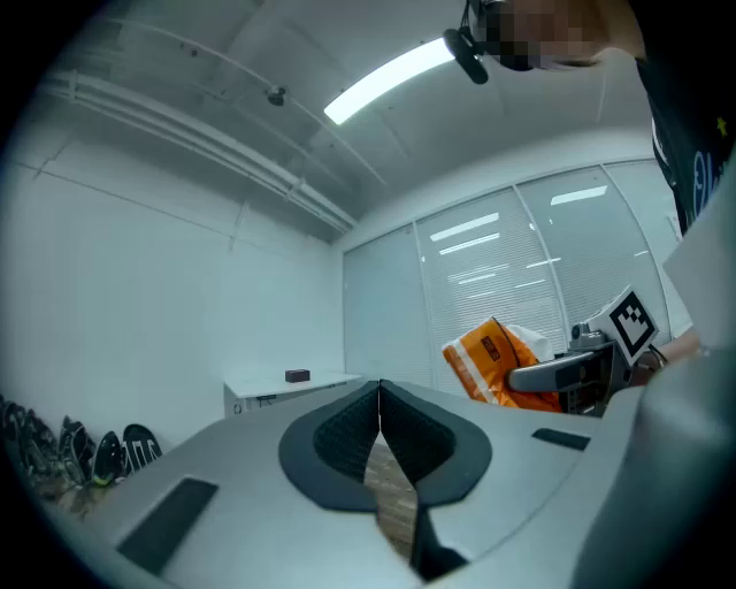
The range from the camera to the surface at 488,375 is 0.20m.
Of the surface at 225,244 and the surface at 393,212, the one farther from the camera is the surface at 393,212.
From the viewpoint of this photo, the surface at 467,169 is 1.75m away.
